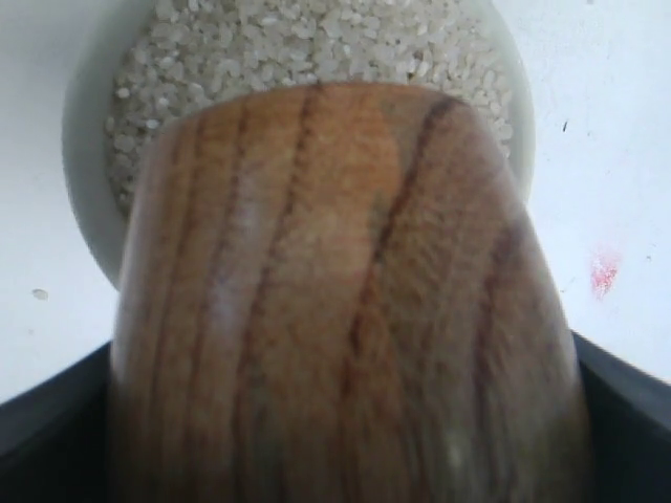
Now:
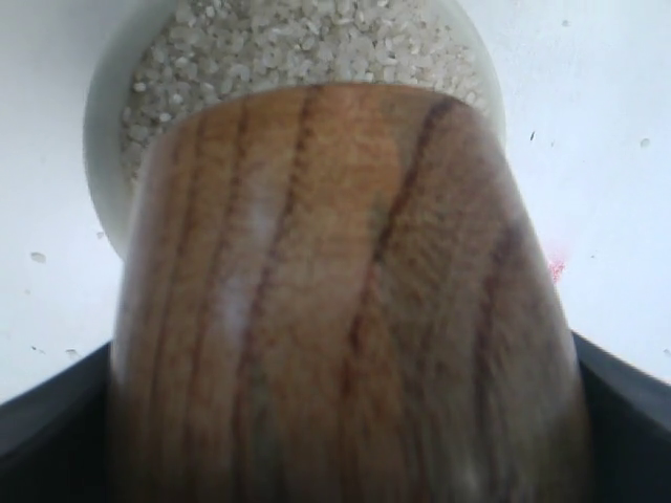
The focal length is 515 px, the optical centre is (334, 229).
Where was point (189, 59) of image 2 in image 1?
[174, 58]
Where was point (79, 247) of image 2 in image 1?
[80, 280]
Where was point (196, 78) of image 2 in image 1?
[183, 78]
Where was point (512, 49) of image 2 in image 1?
[533, 33]
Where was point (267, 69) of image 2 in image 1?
[259, 63]
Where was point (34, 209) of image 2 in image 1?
[31, 241]
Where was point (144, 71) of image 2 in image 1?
[126, 75]
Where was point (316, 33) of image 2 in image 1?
[311, 20]
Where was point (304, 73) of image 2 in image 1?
[300, 66]
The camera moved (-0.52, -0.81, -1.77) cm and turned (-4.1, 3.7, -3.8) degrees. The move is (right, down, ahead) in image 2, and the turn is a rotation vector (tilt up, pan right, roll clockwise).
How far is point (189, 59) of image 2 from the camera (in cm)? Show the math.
In image 1: (174, 58)
Lens distortion: small
With the camera's turn undone = (174, 58) rotated by (4.1, -3.7, 3.8) degrees = (145, 0)
Parallax in y = 0 - 59 = -59 px
Pixels from centre = 0 - 229 = -229 px
Depth = (focal length * move down - pixels from centre * move ahead) / parallax = (515 * (-0.81) - (-229) * (-1.77)) / (-59) = (-417.15 - 405.33) / (-59) = -822.48 / (-59) = 13.9 cm
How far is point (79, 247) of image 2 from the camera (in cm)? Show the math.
In image 1: (80, 280)
Lens distortion: small
With the camera's turn undone = (80, 280) rotated by (4.1, -3.7, 3.8) degrees = (36, 226)
Parallax in x = 36 - 79 = -43 px
Pixels from centre = 36 - 334 = -298 px
Depth = (focal length * move right - pixels from centre * move ahead) / parallax = (515 * (-0.52) - (-298) * (-1.77)) / (-43) = (-267.8 - 527.46) / (-43) = -795.26 / (-43) = 18.5 cm
